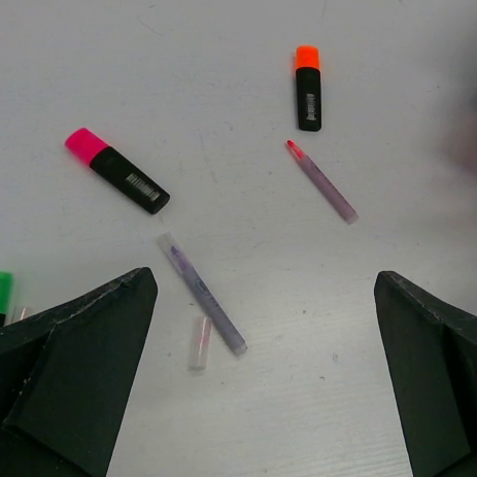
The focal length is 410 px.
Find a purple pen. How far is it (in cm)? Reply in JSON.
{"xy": [204, 295], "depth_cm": 33.4}
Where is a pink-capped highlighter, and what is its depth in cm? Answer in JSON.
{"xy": [115, 168], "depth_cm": 35.4}
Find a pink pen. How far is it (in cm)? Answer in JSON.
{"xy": [321, 181], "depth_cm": 39.2}
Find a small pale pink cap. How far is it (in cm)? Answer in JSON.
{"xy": [200, 341], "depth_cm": 32.2}
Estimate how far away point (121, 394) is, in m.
0.12
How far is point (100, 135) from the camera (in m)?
0.38
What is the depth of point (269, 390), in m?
0.32
